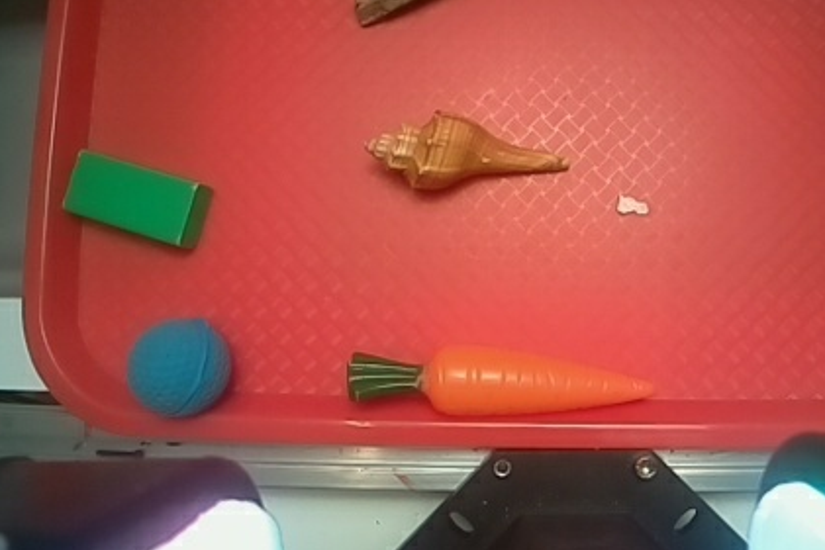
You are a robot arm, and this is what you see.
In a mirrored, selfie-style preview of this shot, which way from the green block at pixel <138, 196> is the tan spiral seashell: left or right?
left
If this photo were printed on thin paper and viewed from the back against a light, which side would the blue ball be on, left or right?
right
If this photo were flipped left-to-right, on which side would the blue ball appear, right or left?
right
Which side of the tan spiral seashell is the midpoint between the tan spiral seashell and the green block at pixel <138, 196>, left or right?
left
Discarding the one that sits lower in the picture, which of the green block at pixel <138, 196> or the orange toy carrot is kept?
the green block
